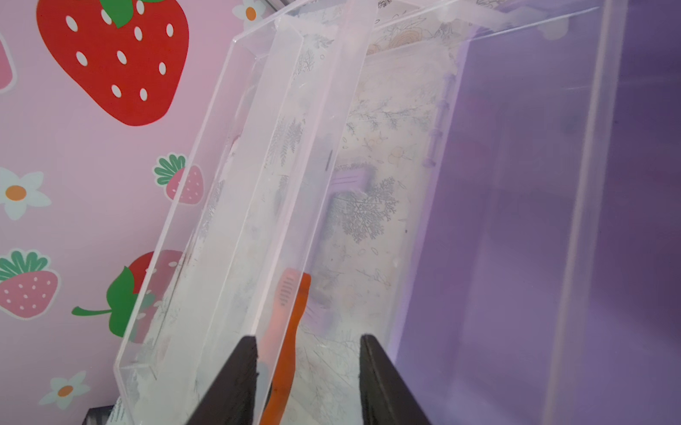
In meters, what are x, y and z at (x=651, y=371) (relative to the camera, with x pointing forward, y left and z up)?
(0.146, -0.131, -0.063)

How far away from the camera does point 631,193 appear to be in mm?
163

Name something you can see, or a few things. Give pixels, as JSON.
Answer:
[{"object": "raised clear tray", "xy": [212, 205]}]

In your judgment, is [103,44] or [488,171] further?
[103,44]

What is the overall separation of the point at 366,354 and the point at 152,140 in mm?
451

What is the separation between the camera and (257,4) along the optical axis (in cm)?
44.1

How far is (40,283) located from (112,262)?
85 millimetres

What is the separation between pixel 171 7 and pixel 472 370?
1.650 feet

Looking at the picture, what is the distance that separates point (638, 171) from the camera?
16.3cm

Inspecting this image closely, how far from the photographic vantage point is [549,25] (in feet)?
0.673

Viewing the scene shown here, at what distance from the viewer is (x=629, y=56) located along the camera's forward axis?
0.176m

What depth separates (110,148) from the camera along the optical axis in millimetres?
368

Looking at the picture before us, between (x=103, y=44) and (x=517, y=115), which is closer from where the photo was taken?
(x=517, y=115)

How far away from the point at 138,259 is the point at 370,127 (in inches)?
16.74

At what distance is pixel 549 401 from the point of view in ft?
0.531

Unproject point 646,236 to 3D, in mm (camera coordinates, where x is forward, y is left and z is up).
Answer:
(156, -143, -10)

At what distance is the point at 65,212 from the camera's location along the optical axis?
1.169ft

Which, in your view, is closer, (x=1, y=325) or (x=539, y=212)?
(x=539, y=212)
